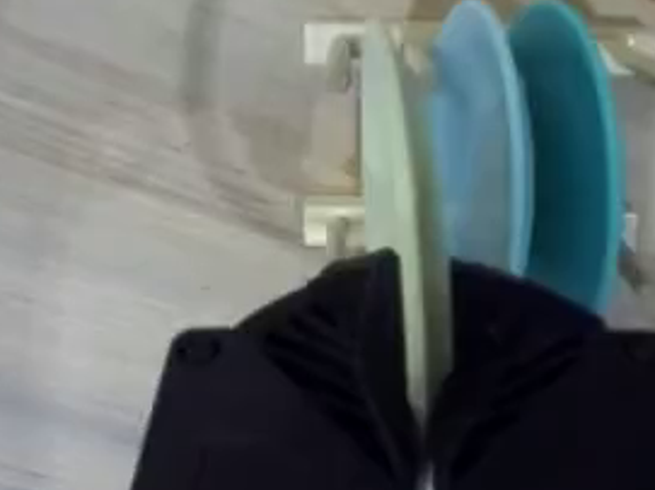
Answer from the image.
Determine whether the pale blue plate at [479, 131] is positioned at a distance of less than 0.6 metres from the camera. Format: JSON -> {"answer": true}
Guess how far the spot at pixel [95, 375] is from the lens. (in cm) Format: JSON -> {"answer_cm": 37.4}
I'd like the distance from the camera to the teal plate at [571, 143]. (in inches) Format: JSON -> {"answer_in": 9.2}
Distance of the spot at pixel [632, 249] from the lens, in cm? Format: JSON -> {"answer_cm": 34.4}
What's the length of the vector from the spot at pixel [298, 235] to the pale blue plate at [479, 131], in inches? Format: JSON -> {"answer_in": 5.0}
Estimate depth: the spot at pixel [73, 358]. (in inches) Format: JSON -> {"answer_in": 14.6}
